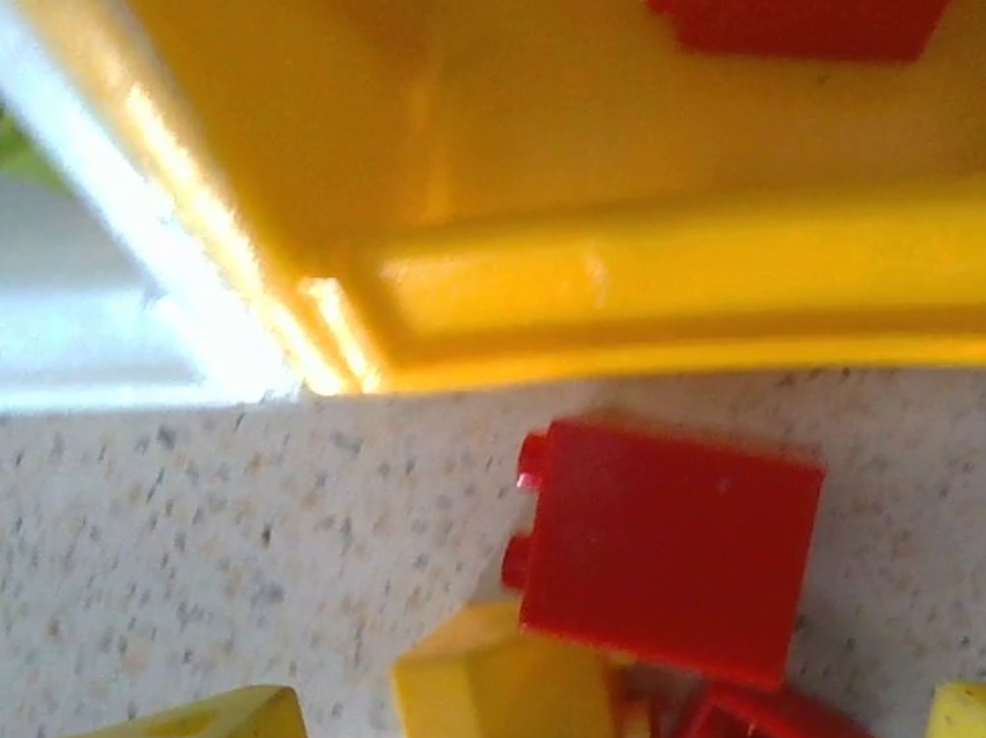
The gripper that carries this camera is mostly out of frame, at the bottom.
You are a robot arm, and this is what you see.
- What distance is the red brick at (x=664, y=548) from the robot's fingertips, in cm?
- That's about 2.6 centimetres.
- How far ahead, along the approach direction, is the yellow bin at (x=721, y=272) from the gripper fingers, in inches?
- Around 1.2 inches forward.
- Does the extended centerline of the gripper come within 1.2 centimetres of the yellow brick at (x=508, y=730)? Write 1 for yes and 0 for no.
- 0
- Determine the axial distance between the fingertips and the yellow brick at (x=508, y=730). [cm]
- Around 2.0 centimetres to go.
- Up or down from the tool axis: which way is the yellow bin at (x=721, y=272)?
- In the gripper's own frame, the vertical direction toward the yellow bin at (x=721, y=272) is up.
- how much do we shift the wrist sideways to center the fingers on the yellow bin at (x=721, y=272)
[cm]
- 1.3 centimetres to the right.
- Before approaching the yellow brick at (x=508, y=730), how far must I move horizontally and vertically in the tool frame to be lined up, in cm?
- You'd move 1.6 centimetres to the left and 2.2 centimetres down.
